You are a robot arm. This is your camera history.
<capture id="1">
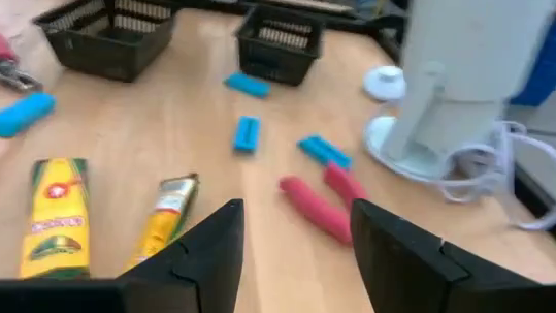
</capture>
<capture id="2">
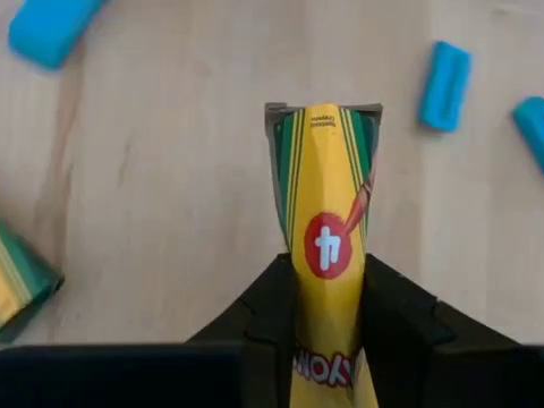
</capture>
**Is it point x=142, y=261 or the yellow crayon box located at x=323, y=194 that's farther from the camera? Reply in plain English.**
Point x=142, y=261 is more distant.

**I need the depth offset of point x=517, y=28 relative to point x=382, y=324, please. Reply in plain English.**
Depth difference is 6.3 inches.

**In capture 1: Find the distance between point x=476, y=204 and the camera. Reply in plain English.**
About 13.6 inches from the camera.

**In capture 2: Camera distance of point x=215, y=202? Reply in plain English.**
It's roughly 7.5 inches from the lens.

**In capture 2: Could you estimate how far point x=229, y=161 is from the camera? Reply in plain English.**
About 7.6 inches.

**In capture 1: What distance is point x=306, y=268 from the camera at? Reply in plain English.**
About 9.8 inches.

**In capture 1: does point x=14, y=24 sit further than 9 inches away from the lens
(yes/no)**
yes

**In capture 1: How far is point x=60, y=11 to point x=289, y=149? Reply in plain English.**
Close to 11.6 inches.

